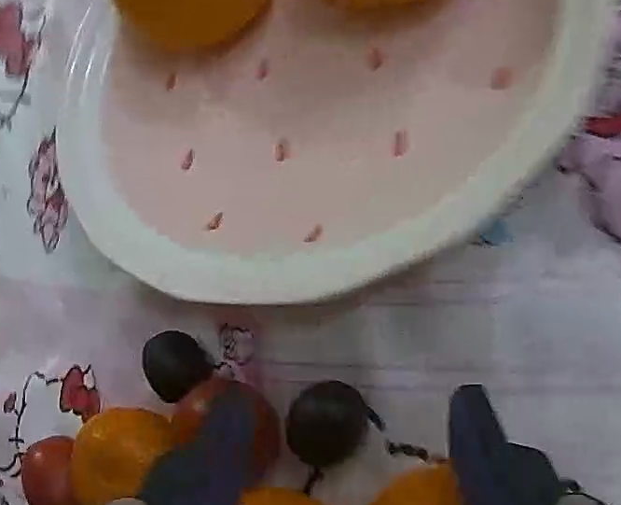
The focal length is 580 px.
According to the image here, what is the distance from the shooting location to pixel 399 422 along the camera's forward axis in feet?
0.497

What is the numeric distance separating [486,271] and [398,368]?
0.036 metres

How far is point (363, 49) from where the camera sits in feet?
0.614

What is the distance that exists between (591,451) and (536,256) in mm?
52

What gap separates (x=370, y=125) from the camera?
0.179 metres

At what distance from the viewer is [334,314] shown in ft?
0.546

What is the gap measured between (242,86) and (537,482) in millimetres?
169

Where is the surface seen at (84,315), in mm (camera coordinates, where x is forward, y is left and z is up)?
(214, 89, -24)

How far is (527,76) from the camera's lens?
5.96 inches

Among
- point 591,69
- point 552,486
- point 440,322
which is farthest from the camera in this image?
point 440,322

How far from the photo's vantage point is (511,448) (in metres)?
0.093

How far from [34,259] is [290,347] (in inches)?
5.12

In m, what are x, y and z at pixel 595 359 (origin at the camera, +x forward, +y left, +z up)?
(0.127, -0.070, -0.026)

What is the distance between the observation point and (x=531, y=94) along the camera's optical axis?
145 mm

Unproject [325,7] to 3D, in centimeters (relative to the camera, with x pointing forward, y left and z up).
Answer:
(19.8, -0.5, 9.0)

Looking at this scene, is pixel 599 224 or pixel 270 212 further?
pixel 270 212

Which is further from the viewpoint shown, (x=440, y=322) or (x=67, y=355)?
(x=67, y=355)

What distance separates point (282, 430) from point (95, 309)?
9.2 cm

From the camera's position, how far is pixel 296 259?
0.156 metres

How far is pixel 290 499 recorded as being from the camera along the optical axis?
146 mm

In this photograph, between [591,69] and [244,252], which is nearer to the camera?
[591,69]

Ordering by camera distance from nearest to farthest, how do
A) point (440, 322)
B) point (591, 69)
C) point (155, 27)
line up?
1. point (591, 69)
2. point (440, 322)
3. point (155, 27)

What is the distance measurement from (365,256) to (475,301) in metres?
0.032
